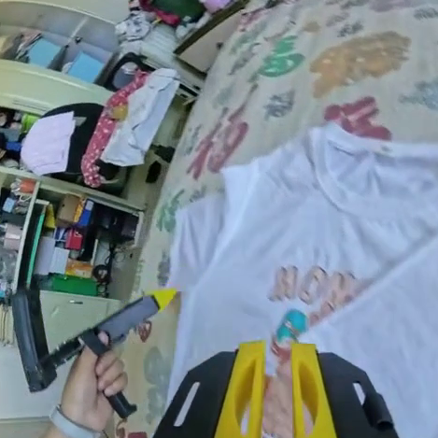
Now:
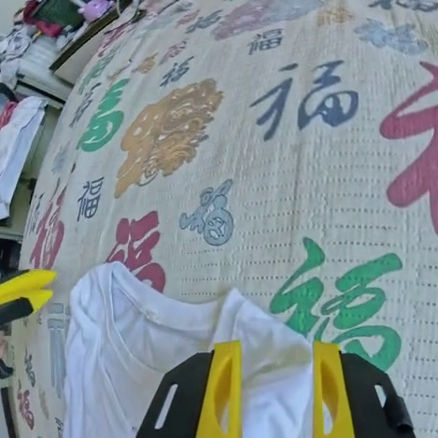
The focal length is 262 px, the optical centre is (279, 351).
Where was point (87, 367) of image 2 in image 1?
[269, 228]
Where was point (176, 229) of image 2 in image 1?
[396, 104]
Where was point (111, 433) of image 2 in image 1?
[290, 291]
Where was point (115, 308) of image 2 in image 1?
[325, 163]
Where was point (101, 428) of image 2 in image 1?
[273, 291]
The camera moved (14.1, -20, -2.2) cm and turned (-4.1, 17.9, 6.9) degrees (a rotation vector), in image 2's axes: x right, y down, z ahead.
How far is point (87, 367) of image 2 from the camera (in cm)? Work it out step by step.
In image 1: (269, 228)
Lens distortion: too large to triangulate
Estimated depth ≈ 31.6 cm
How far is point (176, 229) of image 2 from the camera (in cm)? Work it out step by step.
In image 1: (396, 104)
Lens distortion: too large to triangulate
Estimated depth ≈ 23.8 cm
